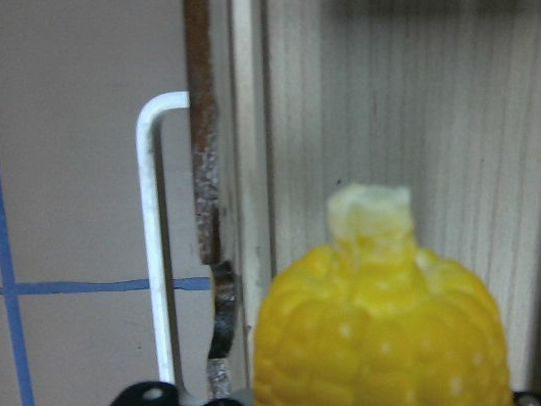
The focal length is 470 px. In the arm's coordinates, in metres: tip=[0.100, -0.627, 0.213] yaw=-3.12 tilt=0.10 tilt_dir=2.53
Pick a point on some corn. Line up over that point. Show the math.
Corn: pixel (380, 336)
Where the gripper would land: (319, 212)
Error right in the picture ≈ -0.003 m
Error up in the picture ≈ 0.035 m (measured parallel to the ground, though from here the point appears below the landing spot)
Picture right, in the arm's axes = (cos(yaw), sin(yaw)) = (cos(-3.12), sin(-3.12)) = (-1.000, -0.022)
Picture up, in the arm's axes = (-sin(yaw), cos(yaw)) = (0.022, -1.000)
Move = error right · picture right + error up · picture up = -0.003 · (-1.000, -0.022) + 0.035 · (0.022, -1.000) = (0.004, -0.035) m
Target = tip + move = (0.100, -0.627) + (0.004, -0.035) = (0.104, -0.662) m
Distance to move = √(0.004² + (-0.035)²) = 0.035 m
Already lined up (within 0.02 m)? 0.035 ≥ 0.02, so no
